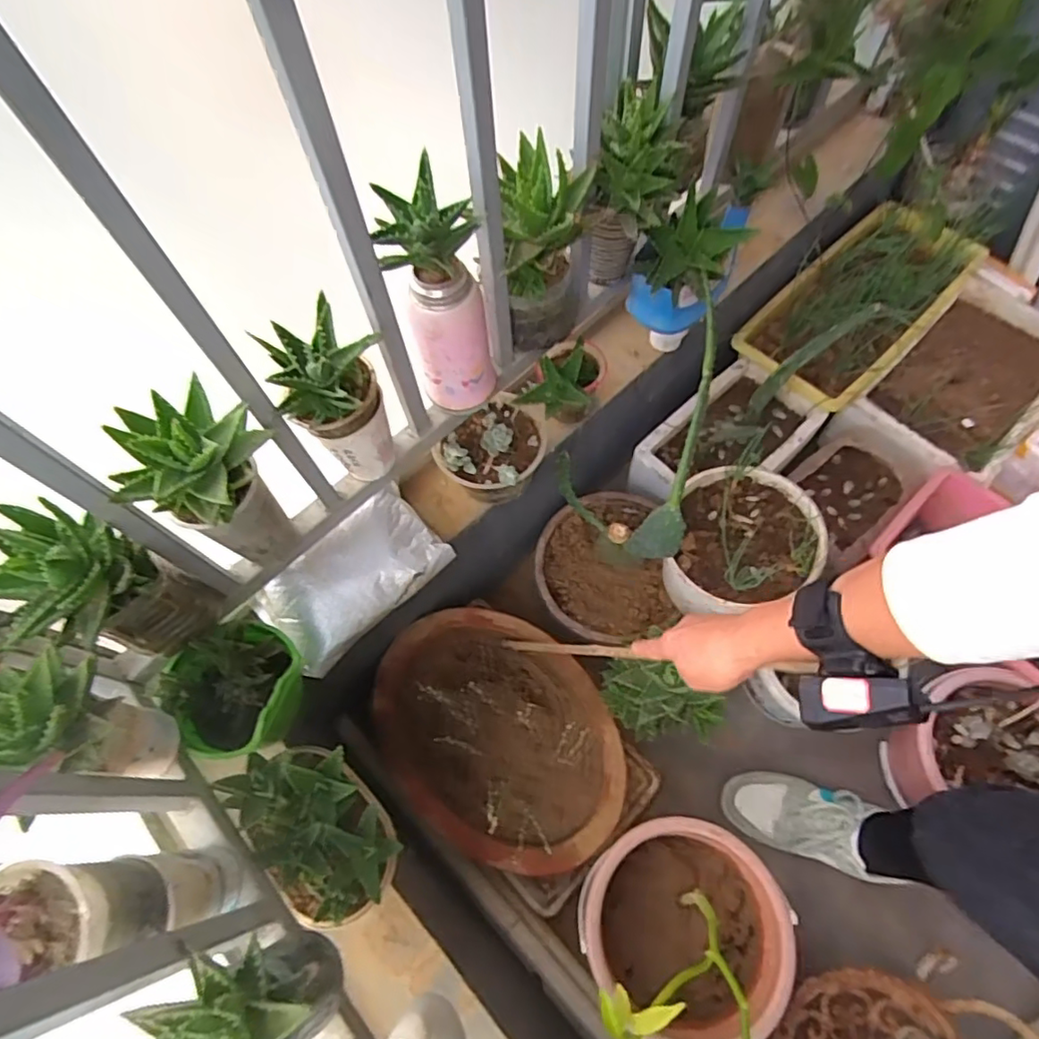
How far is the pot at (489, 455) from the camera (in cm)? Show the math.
Endpoints: (451, 481), (530, 413)
Actual span ≈ 13.4 cm
Span in the image = √((530 − 451)² + (481 − 413)²) = 104 px
Focal length ≈ 600 px
Distance = focal length × actual span / span in the image = 600 × 13.4 / 104 = 77.3 cm
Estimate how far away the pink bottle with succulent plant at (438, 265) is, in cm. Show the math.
Endpoints: (379, 184), (461, 412)
Actual span ≈ 24.1 cm
Span in the image = √((461 − 379)² + (412 − 184)²) = 242 px
Distance = focal length × actual span / span in the image = 600 × 24.1 / 242 = 59.8 cm
